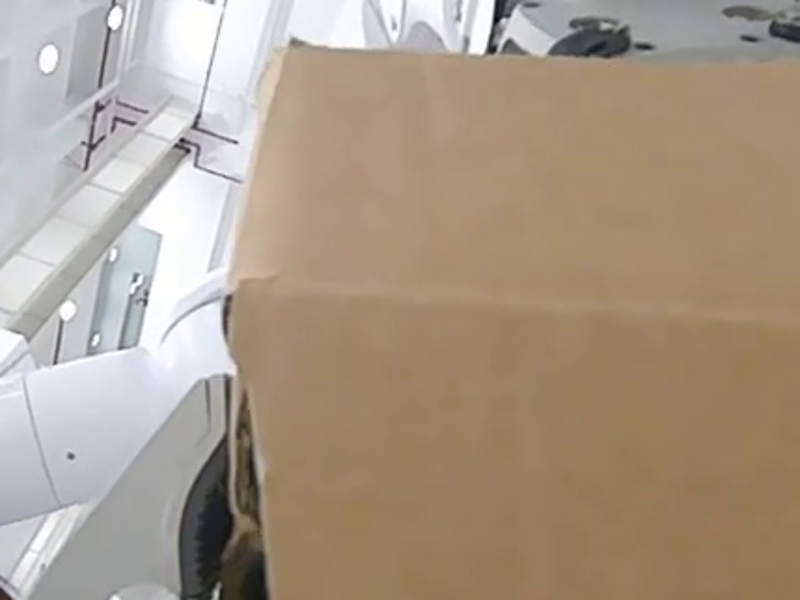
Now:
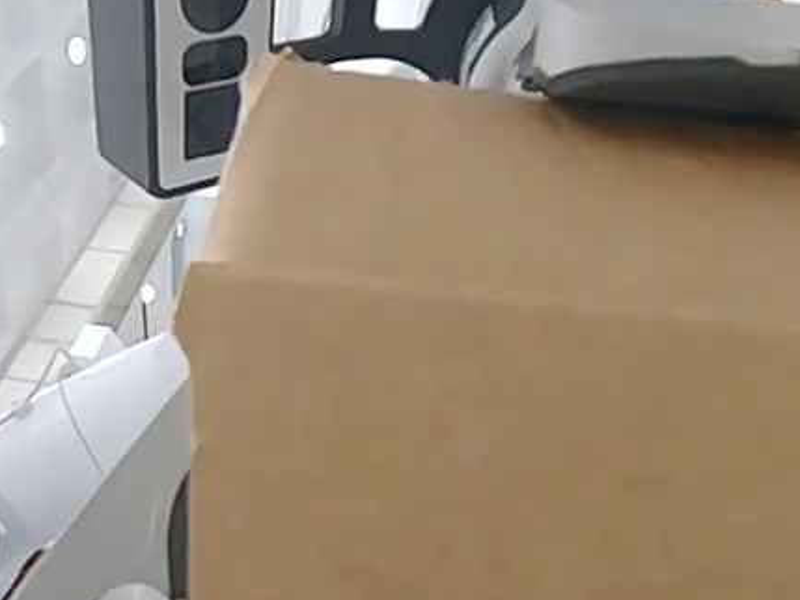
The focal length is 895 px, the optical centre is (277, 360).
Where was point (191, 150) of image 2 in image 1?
moved
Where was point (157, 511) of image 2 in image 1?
moved
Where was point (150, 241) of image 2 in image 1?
[81, 259]
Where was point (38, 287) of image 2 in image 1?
out of view
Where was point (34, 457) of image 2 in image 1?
out of view
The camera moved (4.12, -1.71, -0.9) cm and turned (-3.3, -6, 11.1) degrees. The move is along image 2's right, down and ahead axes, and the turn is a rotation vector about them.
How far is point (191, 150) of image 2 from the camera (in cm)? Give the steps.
In image 1: it moved, so can't triangulate
Estimated depth ≈ 20.6 cm
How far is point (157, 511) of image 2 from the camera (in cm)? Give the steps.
In image 1: it moved, so can't triangulate
Estimated depth ≈ 10.0 cm
